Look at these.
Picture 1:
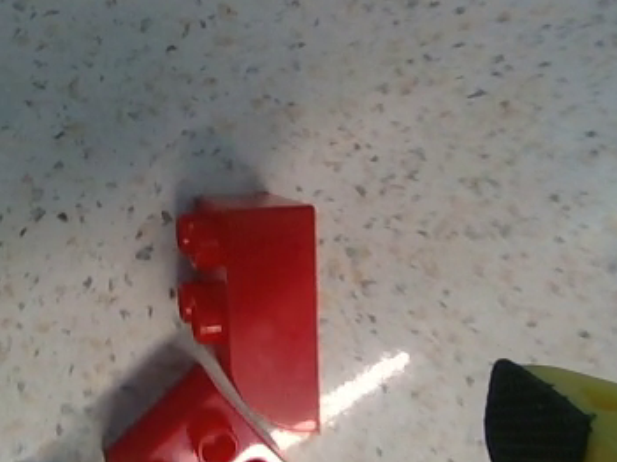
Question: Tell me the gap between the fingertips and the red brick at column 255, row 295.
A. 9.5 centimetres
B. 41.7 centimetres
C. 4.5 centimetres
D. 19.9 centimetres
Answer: C. 4.5 centimetres

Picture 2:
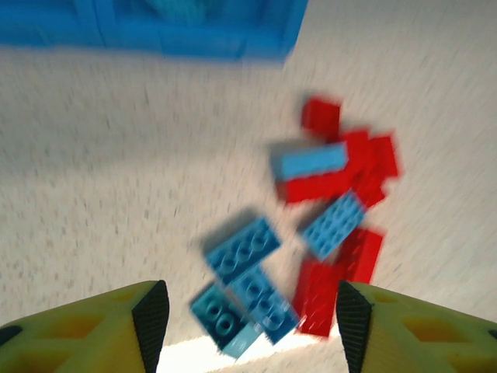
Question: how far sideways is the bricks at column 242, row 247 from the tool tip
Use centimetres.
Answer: 0.9 centimetres left

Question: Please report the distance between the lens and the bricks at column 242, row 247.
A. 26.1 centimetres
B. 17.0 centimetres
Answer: A. 26.1 centimetres

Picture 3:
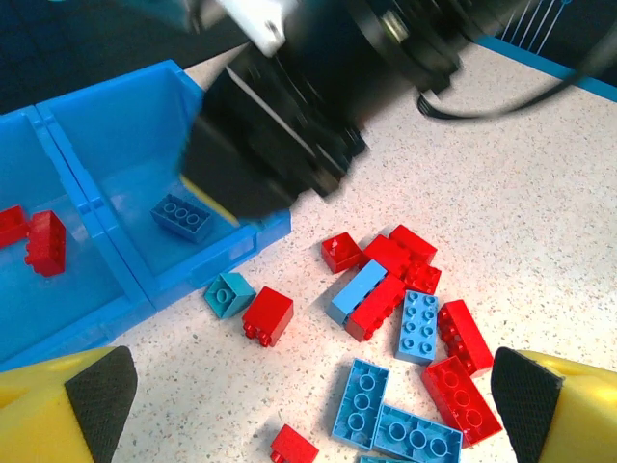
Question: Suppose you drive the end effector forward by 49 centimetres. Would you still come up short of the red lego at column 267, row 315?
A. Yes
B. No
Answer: B. No

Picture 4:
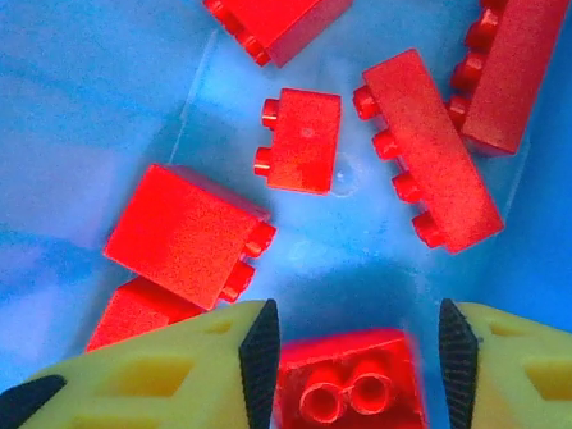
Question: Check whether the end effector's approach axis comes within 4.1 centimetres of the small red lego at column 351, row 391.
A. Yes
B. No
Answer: B. No

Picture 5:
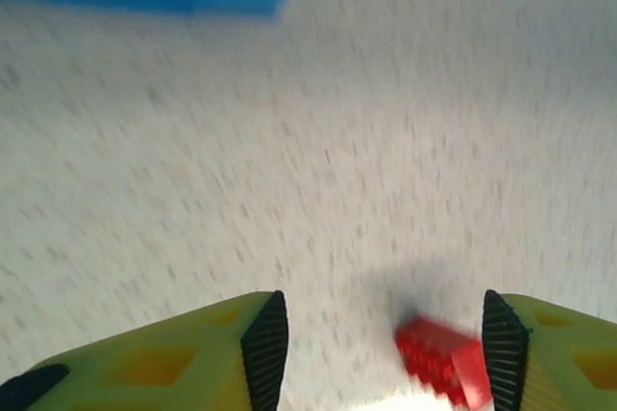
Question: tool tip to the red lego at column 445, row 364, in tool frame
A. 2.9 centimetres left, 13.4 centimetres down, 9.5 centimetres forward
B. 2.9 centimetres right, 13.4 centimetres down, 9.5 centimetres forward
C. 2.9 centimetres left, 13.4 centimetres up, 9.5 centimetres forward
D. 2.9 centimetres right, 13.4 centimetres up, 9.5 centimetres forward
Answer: B. 2.9 centimetres right, 13.4 centimetres down, 9.5 centimetres forward

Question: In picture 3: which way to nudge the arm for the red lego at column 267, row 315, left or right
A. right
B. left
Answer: B. left

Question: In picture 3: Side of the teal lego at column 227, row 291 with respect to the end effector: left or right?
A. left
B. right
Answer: A. left

